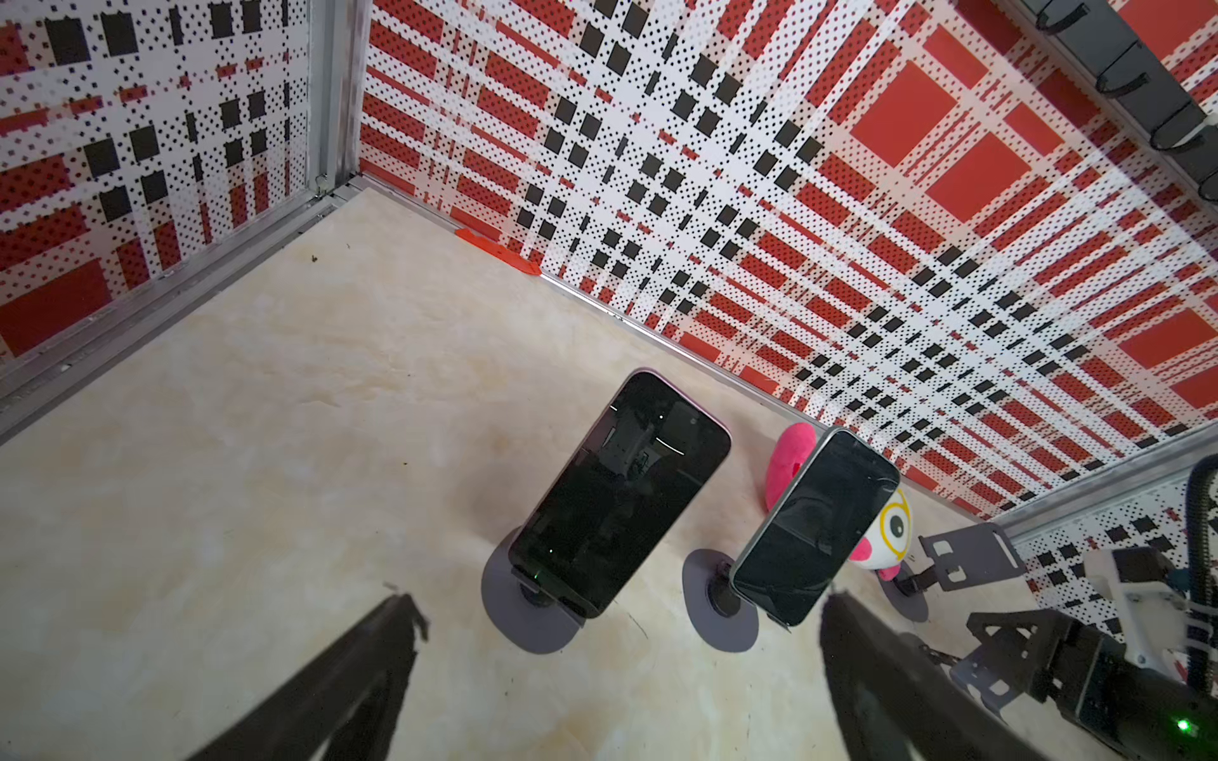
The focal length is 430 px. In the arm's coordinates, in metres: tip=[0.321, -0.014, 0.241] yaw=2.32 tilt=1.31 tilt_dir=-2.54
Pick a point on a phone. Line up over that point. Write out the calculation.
Phone: at (640, 466)
Going straight down, the gripper lands: below the image
Offset right in the image ~ 0.062 m
Offset up in the image ~ 0.113 m
Image right, in the arm's axes = (cos(yaw), sin(yaw)) = (cos(2.32), sin(2.32)) = (-0.681, 0.732)
Image up, in the arm's axes = (-sin(yaw), cos(yaw)) = (-0.732, -0.681)
Move = offset right * image right + offset up * image up = 0.062 * (-0.681, 0.732) + 0.113 * (-0.732, -0.681) = (-0.125, -0.032) m
New position = tip + move = (0.321, -0.014) + (-0.125, -0.032) = (0.196, -0.046) m
Length of the move = sqrt((-0.125)**2 + (-0.032)**2) = 0.129 m
Lined up before the move (within 0.02 m)? 0.129 >= 0.02, so no
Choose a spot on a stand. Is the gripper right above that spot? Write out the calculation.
Stand: at (720, 616)
Going straight down, the gripper lands: below the image
Offset right in the image ~ 0.230 m
Offset up in the image ~ 0.105 m
Image right, in the arm's axes = (cos(yaw), sin(yaw)) = (cos(2.32), sin(2.32)) = (-0.681, 0.732)
Image up, in the arm's axes = (-sin(yaw), cos(yaw)) = (-0.732, -0.681)
Move = offset right * image right + offset up * image up = 0.230 * (-0.681, 0.732) + 0.105 * (-0.732, -0.681) = (-0.233, 0.097) m
New position = tip + move = (0.321, -0.014) + (-0.233, 0.097) = (0.088, 0.083) m
Length of the move = sqrt((-0.233)**2 + 0.097**2) = 0.252 m
Lined up (within 0.02 m)? 0.252 >= 0.02, so no
